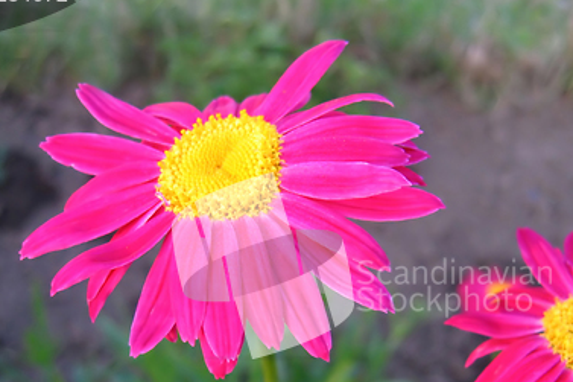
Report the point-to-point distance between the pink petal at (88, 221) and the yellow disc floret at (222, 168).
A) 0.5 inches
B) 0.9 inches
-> B
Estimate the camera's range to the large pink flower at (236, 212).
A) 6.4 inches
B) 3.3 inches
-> A
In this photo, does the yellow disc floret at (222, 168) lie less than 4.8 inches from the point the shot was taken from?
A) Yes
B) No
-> B
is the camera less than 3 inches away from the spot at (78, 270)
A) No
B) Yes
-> A
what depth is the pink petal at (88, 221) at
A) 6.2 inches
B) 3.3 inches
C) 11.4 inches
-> A
